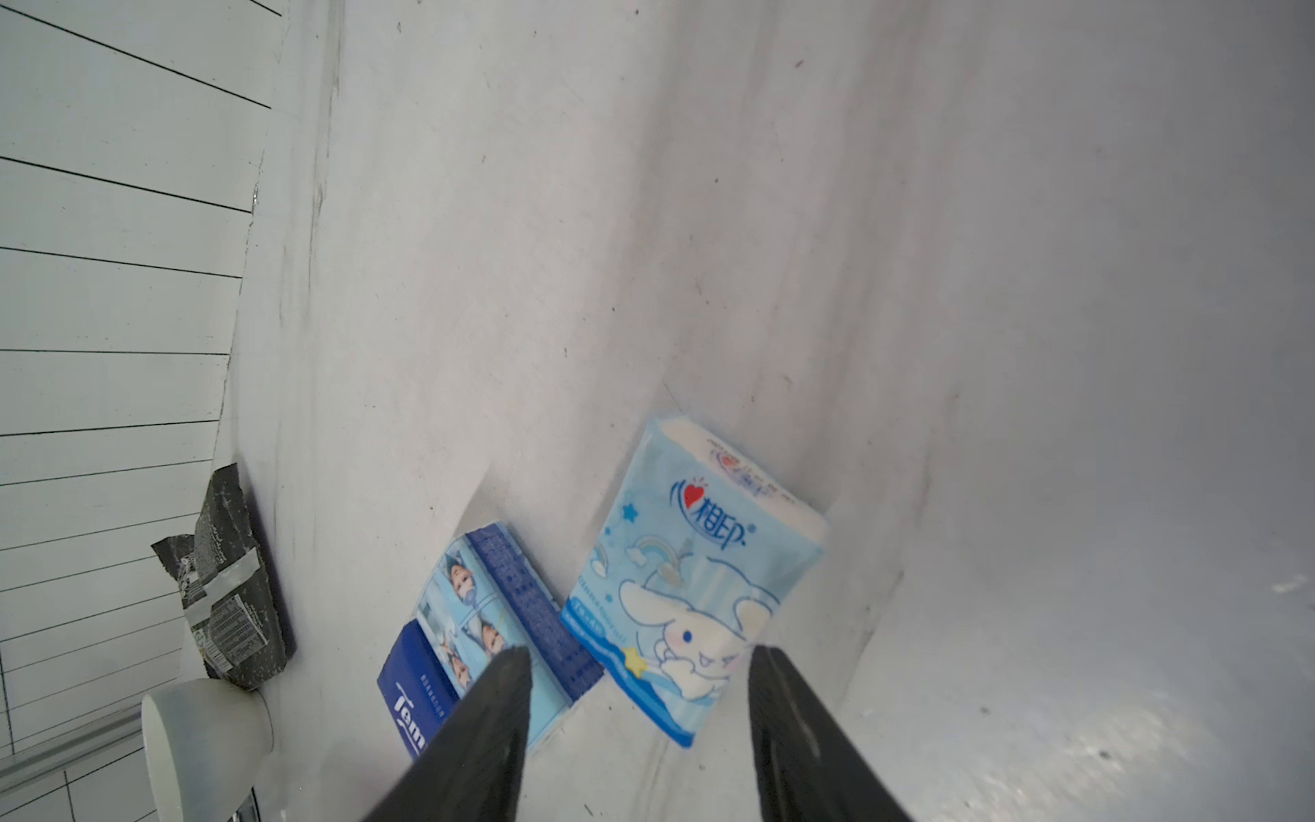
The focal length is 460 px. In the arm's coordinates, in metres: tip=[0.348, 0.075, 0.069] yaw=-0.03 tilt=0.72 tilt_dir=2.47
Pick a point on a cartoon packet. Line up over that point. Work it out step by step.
Cartoon packet: pixel (702, 590)
Going straight down, the gripper lands at: (704, 616)
Offset right in the picture ~ 0.000 m
Offset up in the picture ~ 0.006 m
Picture right, in the arm's axes = (cos(yaw), sin(yaw)) = (cos(-0.03), sin(-0.03)) = (1.000, -0.030)
Picture up, in the arm's axes = (-sin(yaw), cos(yaw)) = (0.030, 1.000)
Move = offset right * picture right + offset up * picture up = 0.000 * (1.000, -0.030) + 0.006 * (0.030, 1.000) = (0.000, 0.006) m
New position = tip + move = (0.348, 0.075) + (0.000, 0.006) = (0.348, 0.081) m
Distance to move = sqrt(0.000**2 + 0.006**2) = 0.006 m
Lined up before the move (within 0.02 m)? 0.006 < 0.02, so yes
